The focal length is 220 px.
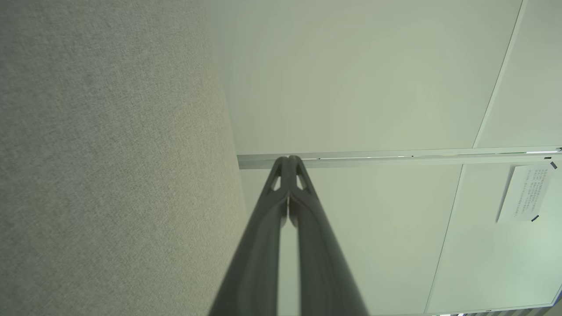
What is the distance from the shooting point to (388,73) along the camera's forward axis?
73.0cm

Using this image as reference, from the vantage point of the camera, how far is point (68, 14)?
14.1 centimetres

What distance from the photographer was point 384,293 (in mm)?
1255

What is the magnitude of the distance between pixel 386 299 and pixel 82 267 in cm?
160.8

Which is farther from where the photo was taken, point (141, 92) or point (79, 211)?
point (141, 92)

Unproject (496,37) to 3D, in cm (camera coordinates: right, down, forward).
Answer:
(68.6, -36.2, 64.5)

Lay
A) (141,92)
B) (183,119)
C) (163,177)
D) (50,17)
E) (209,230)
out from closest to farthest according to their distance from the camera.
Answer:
(50,17), (141,92), (163,177), (183,119), (209,230)

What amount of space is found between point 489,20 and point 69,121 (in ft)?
3.296

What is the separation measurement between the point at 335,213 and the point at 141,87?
98.2cm

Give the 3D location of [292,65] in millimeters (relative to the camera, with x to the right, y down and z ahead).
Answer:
(37, -296, 740)

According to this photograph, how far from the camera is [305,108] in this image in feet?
2.646

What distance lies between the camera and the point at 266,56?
73.2 centimetres

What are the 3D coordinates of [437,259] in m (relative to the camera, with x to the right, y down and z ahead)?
(0.785, 0.555, 1.051)

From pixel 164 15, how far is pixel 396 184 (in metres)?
0.999

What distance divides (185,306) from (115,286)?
133mm

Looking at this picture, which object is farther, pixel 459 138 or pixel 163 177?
pixel 459 138

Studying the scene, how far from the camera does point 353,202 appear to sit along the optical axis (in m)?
0.996

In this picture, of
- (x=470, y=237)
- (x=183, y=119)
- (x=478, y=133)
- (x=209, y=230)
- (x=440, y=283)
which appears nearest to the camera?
(x=183, y=119)

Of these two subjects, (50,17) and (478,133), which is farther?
(478,133)

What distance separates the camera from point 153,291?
0.727 ft

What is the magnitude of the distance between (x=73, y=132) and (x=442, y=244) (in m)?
1.372

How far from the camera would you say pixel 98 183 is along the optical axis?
0.165m

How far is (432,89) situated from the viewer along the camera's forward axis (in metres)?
0.744
